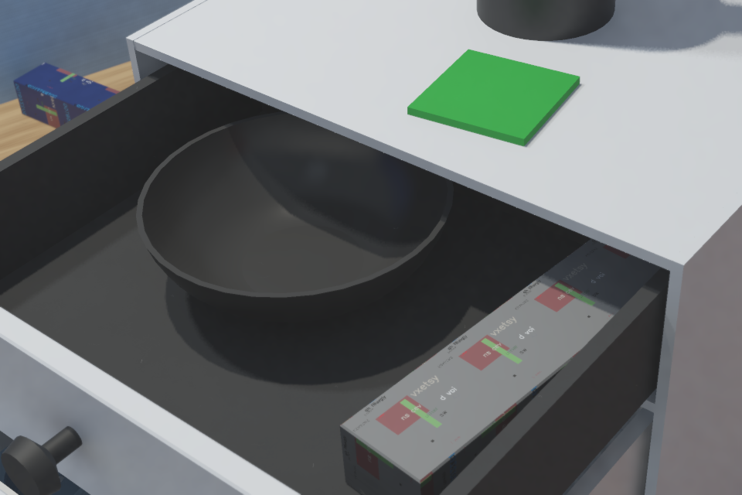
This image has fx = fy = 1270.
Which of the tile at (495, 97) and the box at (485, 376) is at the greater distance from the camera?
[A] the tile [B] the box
[A] the tile
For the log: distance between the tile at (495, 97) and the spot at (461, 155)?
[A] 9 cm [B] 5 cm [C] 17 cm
[B] 5 cm
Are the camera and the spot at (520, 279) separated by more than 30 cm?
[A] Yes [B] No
[A] Yes
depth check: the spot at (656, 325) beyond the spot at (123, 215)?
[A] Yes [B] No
[B] No
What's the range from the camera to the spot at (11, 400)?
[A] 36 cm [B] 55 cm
[B] 55 cm
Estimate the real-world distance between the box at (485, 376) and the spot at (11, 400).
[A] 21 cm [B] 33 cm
[A] 21 cm
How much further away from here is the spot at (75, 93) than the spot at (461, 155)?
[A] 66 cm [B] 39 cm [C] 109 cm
[A] 66 cm
